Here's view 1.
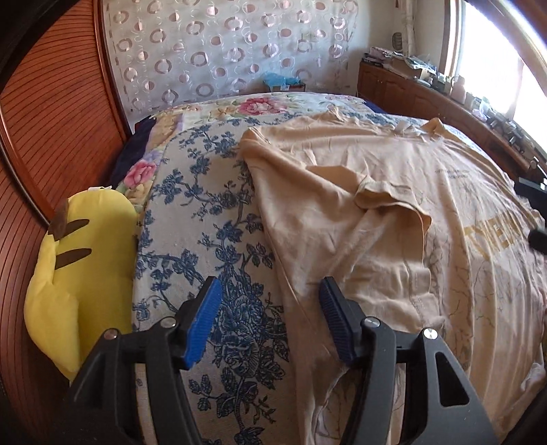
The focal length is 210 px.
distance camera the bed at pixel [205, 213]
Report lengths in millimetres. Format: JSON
{"estimate_mm": 170}
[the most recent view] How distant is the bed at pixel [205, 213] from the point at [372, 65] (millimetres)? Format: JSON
{"estimate_mm": 2237}
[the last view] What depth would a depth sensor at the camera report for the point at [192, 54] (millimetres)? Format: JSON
{"estimate_mm": 1228}
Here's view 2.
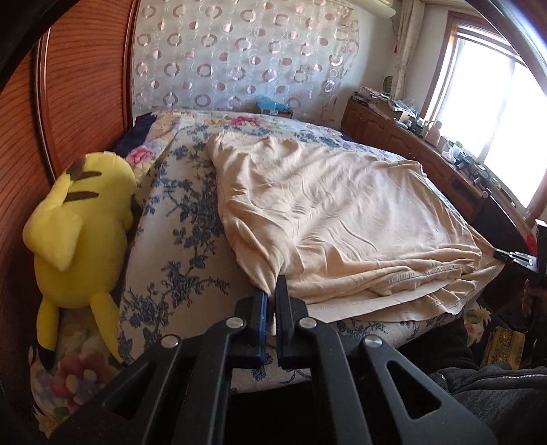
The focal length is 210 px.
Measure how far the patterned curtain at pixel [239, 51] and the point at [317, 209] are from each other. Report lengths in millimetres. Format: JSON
{"estimate_mm": 2021}
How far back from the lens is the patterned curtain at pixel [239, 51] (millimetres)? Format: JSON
{"estimate_mm": 1425}
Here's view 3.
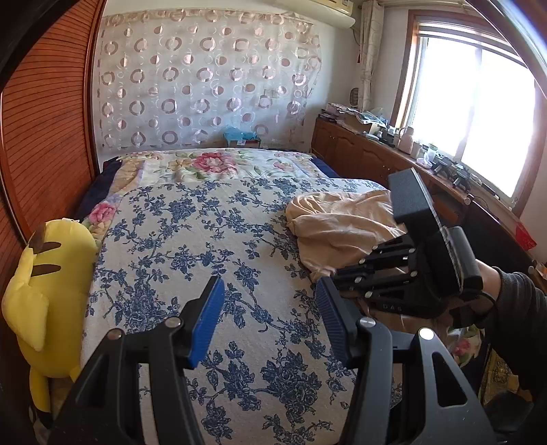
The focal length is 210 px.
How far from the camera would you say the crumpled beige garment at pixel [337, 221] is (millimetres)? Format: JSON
{"estimate_mm": 308}
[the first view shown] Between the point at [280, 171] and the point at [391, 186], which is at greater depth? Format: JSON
{"estimate": "point at [280, 171]"}
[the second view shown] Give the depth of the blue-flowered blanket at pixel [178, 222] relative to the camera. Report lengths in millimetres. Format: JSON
{"estimate_mm": 204}
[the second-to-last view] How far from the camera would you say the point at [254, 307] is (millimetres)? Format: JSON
{"estimate_mm": 93}
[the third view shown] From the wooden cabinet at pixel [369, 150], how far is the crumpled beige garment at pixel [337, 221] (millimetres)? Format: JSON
{"estimate_mm": 1577}
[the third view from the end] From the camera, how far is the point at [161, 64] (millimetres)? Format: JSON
{"estimate_mm": 1200}
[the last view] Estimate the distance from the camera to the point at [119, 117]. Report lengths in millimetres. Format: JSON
{"estimate_mm": 1375}
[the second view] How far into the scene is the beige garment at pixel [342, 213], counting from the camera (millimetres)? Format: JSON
{"estimate_mm": 246}
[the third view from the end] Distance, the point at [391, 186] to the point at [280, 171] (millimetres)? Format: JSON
{"estimate_mm": 95}
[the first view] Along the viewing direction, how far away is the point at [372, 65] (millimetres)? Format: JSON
{"estimate_mm": 1416}
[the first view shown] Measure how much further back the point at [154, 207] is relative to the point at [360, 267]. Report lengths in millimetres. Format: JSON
{"estimate_mm": 55}
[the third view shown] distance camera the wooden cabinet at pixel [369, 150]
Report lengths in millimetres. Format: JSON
{"estimate_mm": 1558}
